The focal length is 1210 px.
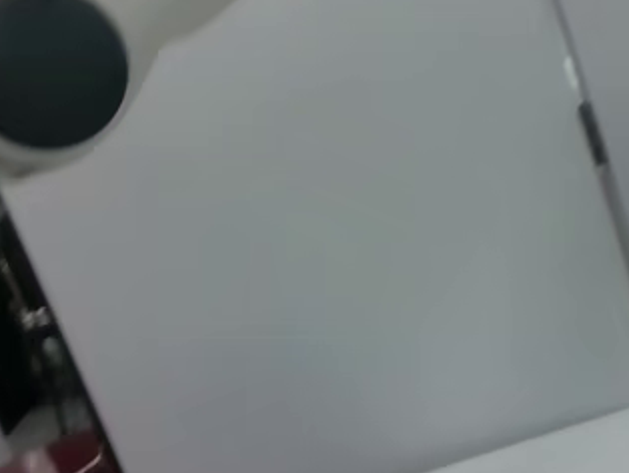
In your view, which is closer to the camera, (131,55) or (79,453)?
(131,55)

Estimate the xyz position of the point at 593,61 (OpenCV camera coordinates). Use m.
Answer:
(0.181, -0.114, 0.775)

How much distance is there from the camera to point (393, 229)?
82.1 cm

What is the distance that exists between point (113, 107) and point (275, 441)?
0.48 meters

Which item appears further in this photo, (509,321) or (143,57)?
(509,321)

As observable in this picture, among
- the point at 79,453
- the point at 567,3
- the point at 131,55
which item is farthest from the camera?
the point at 79,453

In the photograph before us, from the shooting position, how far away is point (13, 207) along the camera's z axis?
863 mm

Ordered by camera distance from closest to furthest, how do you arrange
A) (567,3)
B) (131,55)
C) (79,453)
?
1. (131,55)
2. (567,3)
3. (79,453)

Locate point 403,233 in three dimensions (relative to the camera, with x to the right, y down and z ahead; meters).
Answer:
(0.060, -0.002, 0.821)

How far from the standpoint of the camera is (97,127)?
0.43 metres

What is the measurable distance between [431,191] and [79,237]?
0.25m

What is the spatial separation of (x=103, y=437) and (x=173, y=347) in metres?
0.10

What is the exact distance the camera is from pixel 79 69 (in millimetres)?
421

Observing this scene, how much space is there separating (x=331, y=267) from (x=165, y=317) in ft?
0.41

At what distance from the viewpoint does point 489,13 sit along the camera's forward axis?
775mm

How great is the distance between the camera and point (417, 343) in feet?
2.75

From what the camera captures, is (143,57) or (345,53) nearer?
(143,57)

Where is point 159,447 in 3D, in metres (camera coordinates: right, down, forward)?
(-0.110, 0.151, 0.889)

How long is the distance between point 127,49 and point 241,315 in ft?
1.45

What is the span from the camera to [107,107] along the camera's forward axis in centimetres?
43.0

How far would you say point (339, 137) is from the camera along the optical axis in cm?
81.0

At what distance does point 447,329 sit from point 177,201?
0.20m

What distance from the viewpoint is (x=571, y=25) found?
0.77 m
